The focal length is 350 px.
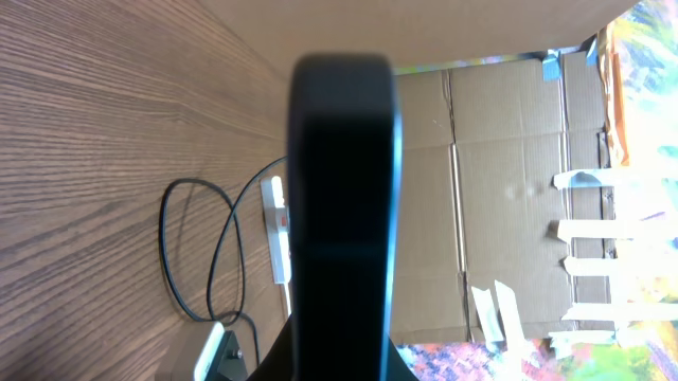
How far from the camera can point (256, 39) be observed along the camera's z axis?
0.637 metres

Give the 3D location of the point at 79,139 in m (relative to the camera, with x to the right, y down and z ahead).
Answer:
(-0.199, -0.040, 0.261)

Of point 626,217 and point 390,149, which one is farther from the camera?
point 626,217

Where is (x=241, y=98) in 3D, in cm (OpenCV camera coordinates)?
(-17.0, -15.8, 59.0)

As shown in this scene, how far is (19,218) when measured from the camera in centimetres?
21.2

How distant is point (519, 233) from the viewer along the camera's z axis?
987 millimetres

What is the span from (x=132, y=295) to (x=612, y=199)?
3.752 ft

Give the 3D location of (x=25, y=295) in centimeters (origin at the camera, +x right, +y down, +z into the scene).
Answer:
(-19.4, 6.5, 21.1)

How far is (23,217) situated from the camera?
0.215 metres

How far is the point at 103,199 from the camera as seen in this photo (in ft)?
0.908

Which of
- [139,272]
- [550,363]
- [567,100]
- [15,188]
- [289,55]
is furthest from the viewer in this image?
[550,363]

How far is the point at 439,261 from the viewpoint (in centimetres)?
102.2

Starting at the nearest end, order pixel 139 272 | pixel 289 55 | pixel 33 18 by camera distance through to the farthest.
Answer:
pixel 33 18
pixel 139 272
pixel 289 55

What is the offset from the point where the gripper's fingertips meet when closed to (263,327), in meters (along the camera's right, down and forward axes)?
(-0.129, 0.197, 0.485)

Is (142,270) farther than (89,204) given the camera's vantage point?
Yes

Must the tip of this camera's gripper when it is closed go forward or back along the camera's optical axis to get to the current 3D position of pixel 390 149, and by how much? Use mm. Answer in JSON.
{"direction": "back", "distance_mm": 49}

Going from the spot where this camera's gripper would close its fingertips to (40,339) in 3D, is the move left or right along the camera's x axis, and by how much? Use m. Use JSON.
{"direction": "left", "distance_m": 0.189}

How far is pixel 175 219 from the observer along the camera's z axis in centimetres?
37.0

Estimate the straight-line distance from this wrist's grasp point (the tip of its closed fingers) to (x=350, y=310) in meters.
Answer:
0.042

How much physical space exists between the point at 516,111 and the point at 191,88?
86.8 centimetres

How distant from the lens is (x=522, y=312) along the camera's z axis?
1007mm

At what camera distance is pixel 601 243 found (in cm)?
96.3

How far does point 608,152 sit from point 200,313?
3.539 feet

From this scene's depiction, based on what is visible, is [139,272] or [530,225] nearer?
[139,272]

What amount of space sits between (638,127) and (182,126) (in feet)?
3.687

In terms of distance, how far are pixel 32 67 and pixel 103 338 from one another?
20.2cm

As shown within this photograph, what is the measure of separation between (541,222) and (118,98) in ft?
3.414
